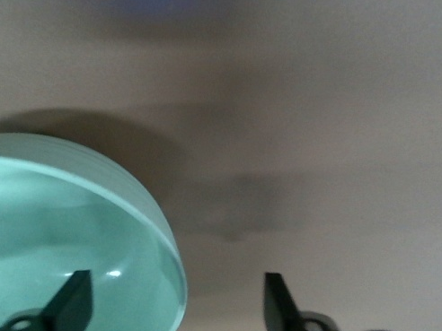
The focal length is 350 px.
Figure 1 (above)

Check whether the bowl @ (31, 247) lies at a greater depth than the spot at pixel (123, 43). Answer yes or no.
Yes.
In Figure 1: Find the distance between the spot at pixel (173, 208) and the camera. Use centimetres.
19.3 cm.
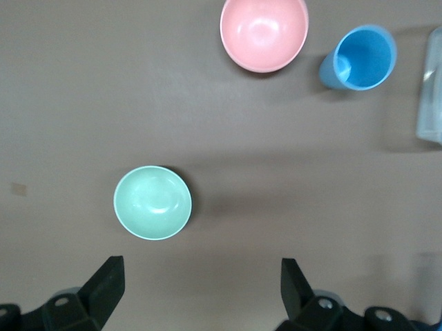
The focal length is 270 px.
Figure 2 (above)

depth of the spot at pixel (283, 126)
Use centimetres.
49.2 cm.
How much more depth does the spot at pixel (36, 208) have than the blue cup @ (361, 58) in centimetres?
9.4 cm.
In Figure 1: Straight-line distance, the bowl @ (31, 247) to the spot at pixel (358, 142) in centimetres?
18.3 cm.
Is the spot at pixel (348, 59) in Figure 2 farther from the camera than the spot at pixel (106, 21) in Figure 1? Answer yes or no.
Yes.
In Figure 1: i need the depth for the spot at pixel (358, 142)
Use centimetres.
18.2 cm.
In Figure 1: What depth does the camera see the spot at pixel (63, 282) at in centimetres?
19.4 cm.
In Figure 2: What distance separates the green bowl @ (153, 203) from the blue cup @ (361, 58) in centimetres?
44.8 cm.
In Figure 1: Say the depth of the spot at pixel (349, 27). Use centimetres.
15.1 cm.
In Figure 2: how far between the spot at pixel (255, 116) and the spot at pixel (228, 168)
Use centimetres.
10.8 cm.
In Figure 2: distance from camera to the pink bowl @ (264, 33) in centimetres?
45.6 cm.
